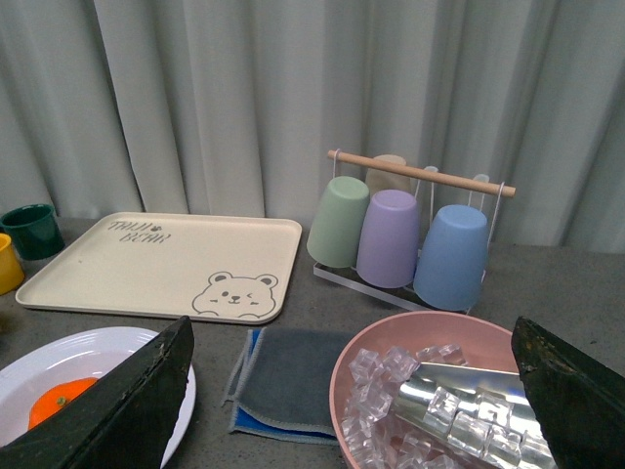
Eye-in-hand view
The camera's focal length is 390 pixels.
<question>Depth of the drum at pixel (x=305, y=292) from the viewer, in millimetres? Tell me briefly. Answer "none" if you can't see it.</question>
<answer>none</answer>
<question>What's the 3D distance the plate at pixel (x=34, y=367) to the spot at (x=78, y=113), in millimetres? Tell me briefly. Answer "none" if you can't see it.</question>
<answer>That's roughly 423 mm.</answer>
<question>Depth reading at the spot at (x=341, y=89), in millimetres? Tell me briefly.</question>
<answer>Looks like 581 mm.</answer>
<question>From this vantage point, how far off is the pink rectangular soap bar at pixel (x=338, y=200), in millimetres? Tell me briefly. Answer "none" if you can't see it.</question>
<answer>none</answer>
